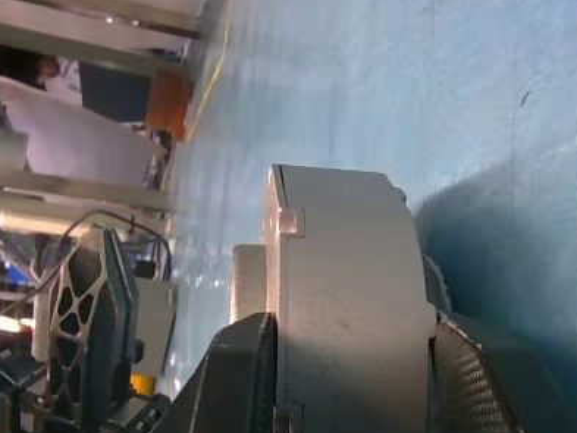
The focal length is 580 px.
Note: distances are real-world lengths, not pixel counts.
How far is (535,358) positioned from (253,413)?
37 millimetres

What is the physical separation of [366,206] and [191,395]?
5.1 centimetres

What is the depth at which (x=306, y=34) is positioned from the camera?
0.303m

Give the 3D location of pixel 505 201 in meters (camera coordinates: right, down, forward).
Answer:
(0.044, -0.003, 0.116)

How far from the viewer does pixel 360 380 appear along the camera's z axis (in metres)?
0.088

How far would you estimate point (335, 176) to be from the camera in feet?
0.386

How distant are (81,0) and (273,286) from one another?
0.920 m

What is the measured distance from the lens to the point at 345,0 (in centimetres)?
24.9

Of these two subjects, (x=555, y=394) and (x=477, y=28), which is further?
(x=477, y=28)

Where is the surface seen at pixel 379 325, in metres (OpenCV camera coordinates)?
(0.014, 0.017, 0.091)

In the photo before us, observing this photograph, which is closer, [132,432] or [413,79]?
[413,79]

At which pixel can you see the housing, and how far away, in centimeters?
(347, 398), 8.8 centimeters

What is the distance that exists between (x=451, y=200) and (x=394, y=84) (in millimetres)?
60

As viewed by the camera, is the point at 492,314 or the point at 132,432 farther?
the point at 132,432

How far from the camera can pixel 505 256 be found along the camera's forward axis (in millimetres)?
113

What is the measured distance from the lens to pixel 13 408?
0.205m

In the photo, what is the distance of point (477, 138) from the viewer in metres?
0.130

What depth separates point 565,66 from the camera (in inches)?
4.21
